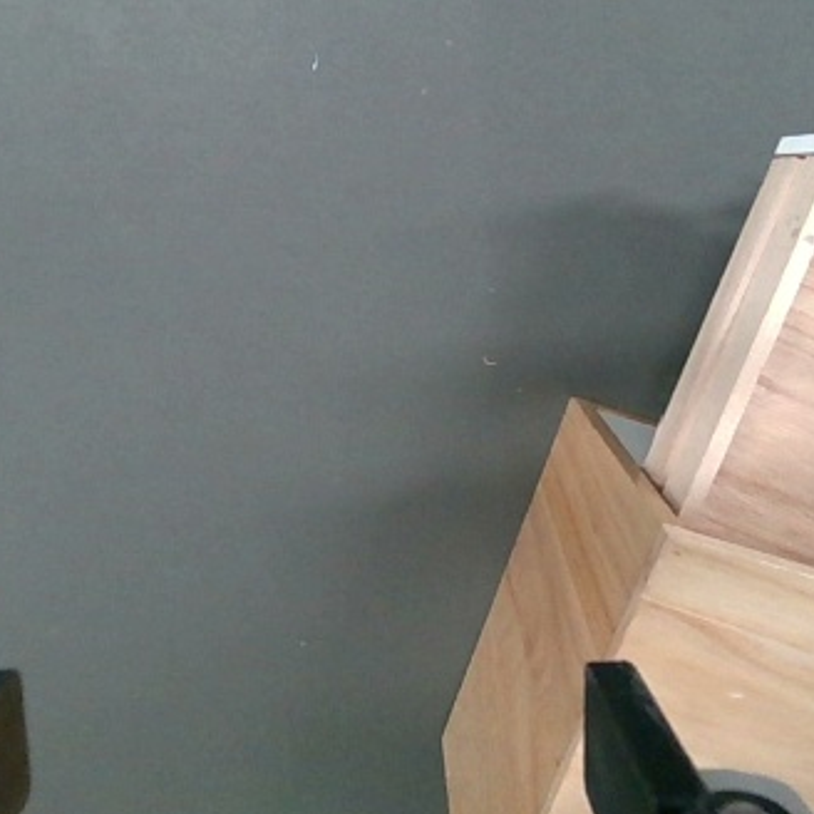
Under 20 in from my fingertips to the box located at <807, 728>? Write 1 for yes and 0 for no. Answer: 1
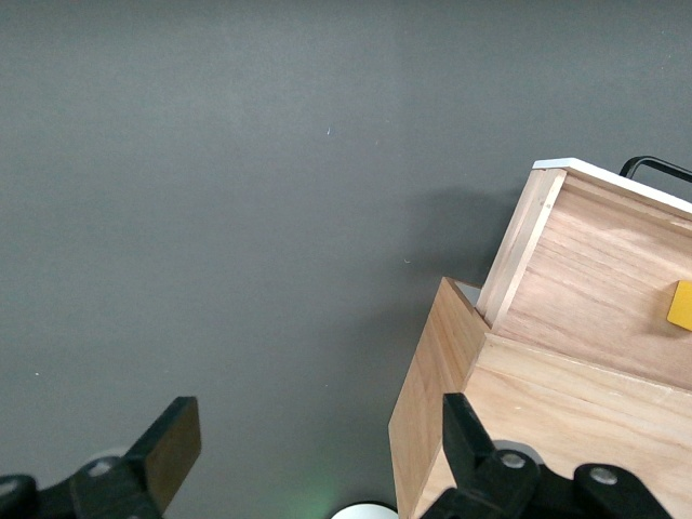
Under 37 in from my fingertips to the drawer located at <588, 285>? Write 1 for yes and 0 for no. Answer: 1
